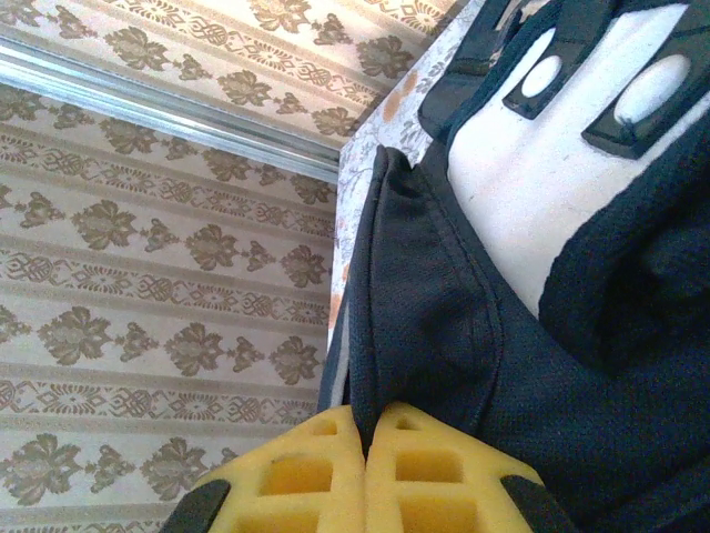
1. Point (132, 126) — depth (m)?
About 0.600 m.
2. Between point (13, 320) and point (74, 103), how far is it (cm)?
About 29.2 cm.
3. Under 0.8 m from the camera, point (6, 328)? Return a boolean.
True
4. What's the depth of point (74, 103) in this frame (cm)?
About 57.1 cm.
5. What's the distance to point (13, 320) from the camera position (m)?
About 0.476 m.
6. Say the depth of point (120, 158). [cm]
About 58.0 cm.
